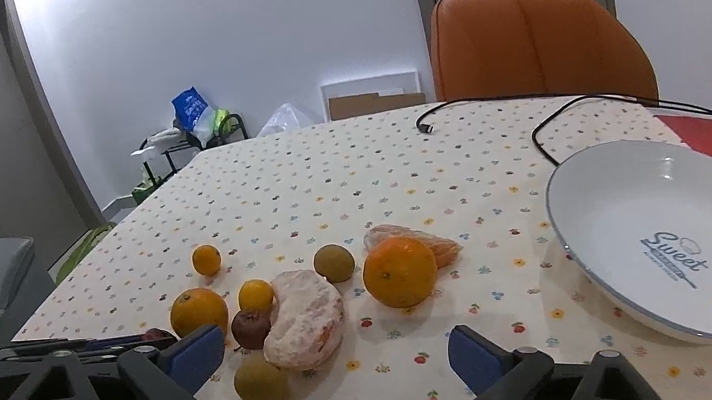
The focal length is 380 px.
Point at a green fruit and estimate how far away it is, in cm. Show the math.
Location: (333, 261)
Edges: (318, 251), (351, 275)
Apparent size = √((351 - 318)² + (275 - 251)²) = 41 px
Actual size ≈ 2.8 cm
Distance from the camera = focal length · actual size / apparent size = 380 · 2.8 / 41 = 26.0 cm
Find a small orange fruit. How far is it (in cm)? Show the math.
Location: (402, 269)
Edges: (364, 266), (436, 278)
Apparent size = √((436 - 364)² + (278 - 266)²) = 73 px
Actual size ≈ 4.2 cm
Distance from the camera = focal length · actual size / apparent size = 380 · 4.2 / 73 = 21.9 cm
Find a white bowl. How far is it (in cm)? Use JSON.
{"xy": [644, 213], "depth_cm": 21.5}
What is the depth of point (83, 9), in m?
1.687
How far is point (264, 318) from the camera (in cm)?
22.6
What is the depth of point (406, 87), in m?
1.593
